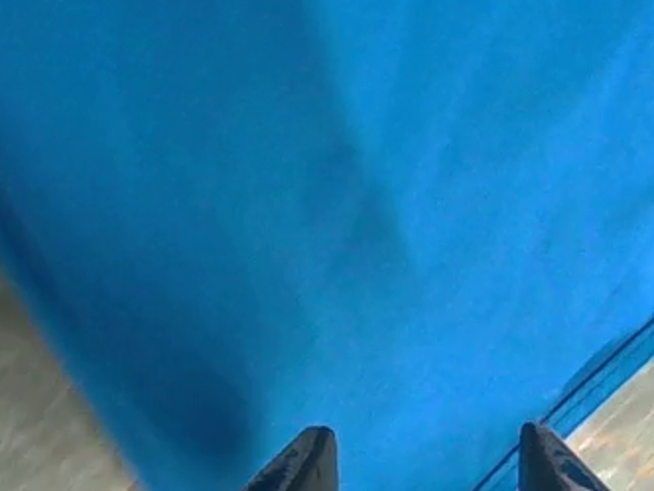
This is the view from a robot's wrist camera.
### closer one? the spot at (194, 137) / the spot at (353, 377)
spot at (194, 137)

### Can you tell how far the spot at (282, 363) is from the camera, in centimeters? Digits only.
17.2

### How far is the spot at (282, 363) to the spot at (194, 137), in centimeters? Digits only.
4.9

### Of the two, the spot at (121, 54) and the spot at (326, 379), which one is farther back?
spot at (326, 379)

